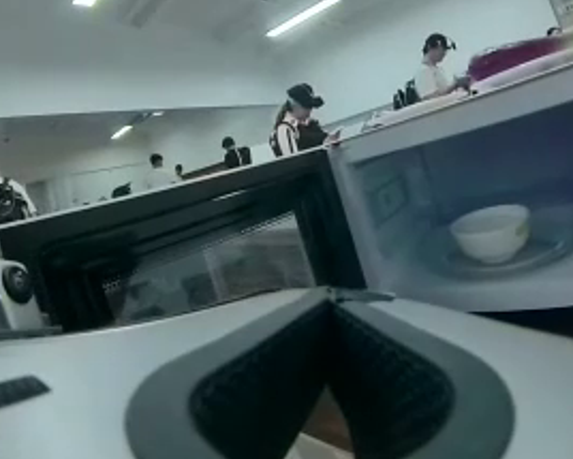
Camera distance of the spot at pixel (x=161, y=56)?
387 centimetres
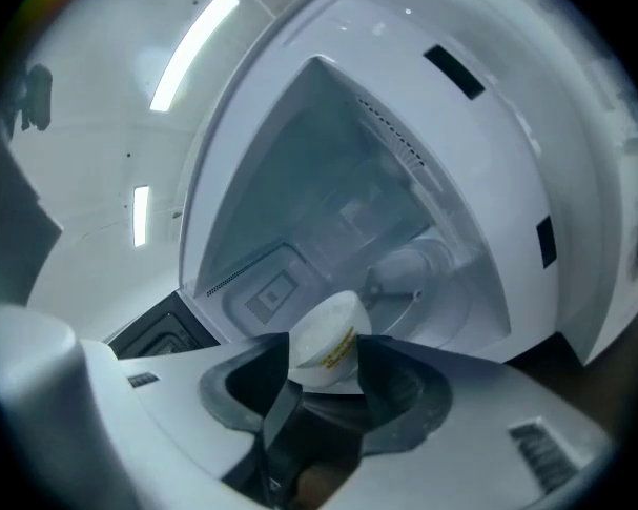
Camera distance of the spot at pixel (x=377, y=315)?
17 centimetres
